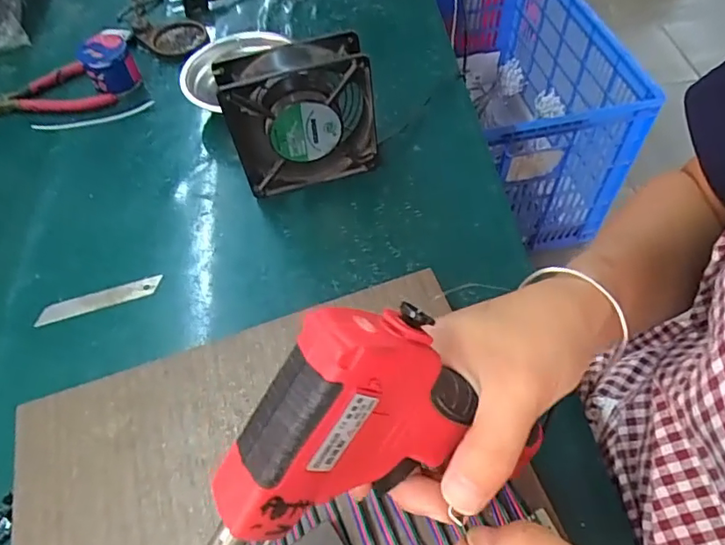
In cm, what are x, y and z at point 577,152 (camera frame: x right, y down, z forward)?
(41.7, -23.3, 104.1)

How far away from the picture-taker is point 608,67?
1101mm

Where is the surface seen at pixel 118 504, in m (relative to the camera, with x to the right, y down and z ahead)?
(-0.146, 0.138, 0.321)

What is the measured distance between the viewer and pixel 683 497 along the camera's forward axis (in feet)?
0.962

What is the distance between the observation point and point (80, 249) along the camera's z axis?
470mm

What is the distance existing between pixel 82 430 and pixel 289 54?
12.18 inches

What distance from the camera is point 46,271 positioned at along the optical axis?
0.461 metres

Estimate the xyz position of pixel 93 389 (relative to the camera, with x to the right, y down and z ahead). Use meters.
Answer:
(-0.183, 0.080, 0.365)

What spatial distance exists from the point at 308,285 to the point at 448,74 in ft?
0.954

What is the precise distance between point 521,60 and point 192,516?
143.5cm

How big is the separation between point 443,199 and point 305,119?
0.141 meters

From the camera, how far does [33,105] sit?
0.580 m

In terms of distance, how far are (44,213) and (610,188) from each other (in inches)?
41.17

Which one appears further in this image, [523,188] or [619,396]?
[523,188]

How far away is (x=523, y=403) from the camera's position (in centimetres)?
21.2

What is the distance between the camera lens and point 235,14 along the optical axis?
0.693 meters

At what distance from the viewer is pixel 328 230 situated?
1.537ft

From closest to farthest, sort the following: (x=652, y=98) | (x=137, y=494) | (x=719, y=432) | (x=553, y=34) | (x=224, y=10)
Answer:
(x=719, y=432)
(x=137, y=494)
(x=224, y=10)
(x=652, y=98)
(x=553, y=34)

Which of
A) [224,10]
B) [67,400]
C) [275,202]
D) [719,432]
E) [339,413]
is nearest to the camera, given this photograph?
[339,413]

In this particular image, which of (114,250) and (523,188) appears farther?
(523,188)

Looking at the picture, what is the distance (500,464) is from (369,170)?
1.122 ft

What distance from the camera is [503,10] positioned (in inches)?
55.76

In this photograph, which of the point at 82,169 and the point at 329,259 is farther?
the point at 82,169
